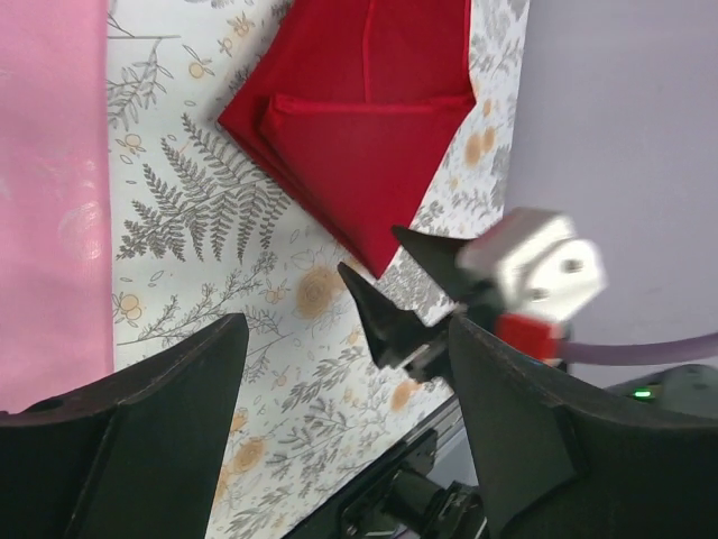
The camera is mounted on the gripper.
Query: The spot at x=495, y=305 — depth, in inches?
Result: roughly 6.7 in
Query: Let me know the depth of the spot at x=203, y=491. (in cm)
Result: roughly 11.0 cm
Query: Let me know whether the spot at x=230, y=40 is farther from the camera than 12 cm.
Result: yes
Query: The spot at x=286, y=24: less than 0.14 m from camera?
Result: no
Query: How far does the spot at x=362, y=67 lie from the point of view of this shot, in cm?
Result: roughly 34.8 cm
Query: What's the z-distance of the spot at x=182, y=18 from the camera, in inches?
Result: roughly 9.4 in
